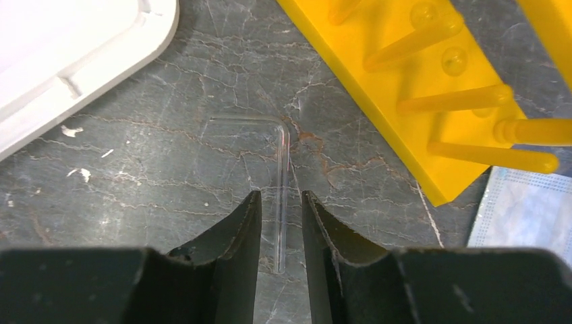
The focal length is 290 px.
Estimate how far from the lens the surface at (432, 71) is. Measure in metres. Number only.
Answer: 0.170
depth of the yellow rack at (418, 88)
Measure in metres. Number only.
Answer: 0.170
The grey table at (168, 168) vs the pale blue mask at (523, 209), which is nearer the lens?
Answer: grey table
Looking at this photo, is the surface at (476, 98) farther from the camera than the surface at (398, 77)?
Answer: nope
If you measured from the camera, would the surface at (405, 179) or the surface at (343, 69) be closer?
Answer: surface at (343, 69)
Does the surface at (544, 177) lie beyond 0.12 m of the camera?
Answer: yep
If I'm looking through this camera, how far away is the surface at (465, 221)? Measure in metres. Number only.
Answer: 0.199
